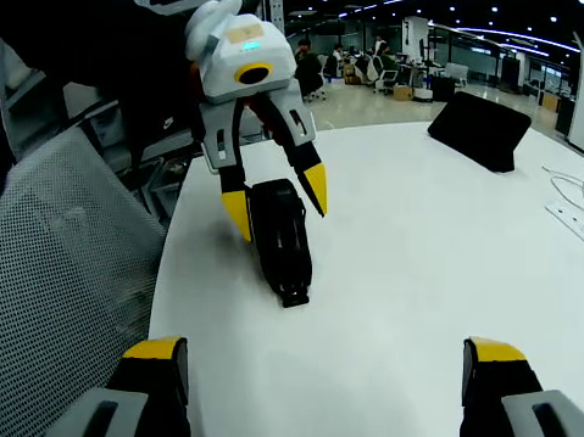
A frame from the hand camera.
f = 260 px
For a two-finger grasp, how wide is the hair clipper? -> Around 4.6cm, I'd say.
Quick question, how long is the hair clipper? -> My estimate is 11.1cm.
